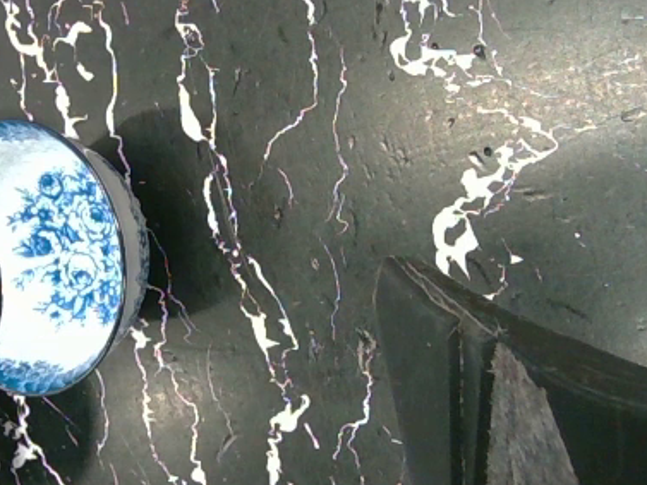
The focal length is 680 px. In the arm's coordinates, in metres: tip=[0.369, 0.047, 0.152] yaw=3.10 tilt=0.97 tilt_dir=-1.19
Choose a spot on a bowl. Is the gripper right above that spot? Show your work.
Bowl: at (26, 197)
Spot straight below the gripper: (371, 226)
Gap right in the image ≈ -0.164 m
Gap up in the image ≈ 0.008 m
Image right, in the arm's axes = (cos(yaw), sin(yaw)) = (cos(3.10), sin(3.10)) = (-0.999, 0.042)
Image up, in the arm's axes = (-sin(yaw), cos(yaw)) = (-0.042, -0.999)
Move = gap right × image right + gap up × image up = -0.164 × (-0.999, 0.042) + 0.008 × (-0.042, -0.999) = (0.164, -0.015) m
Goal = tip + move = (0.369, 0.047) + (0.164, -0.015) = (0.533, 0.032) m
Length of the move = √(0.164² + (-0.015)²) = 0.165 m
Lined up (within 0.02 m)? 0.165 ≥ 0.02, so no
